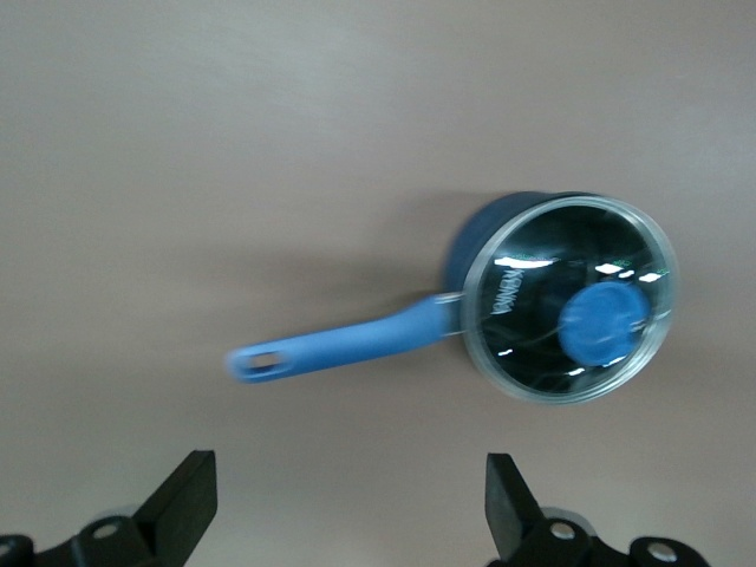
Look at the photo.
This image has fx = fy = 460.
### Suppose the lid gets flicked horizontally so it crosses the whole picture before leaving. Does it go left or right?
Left

### Would the claim that the blue knob is smaller than the lid be incorrect for the real objects?
No

### Would the blue knob slide through a gap that the lid only barely fits through?
Yes

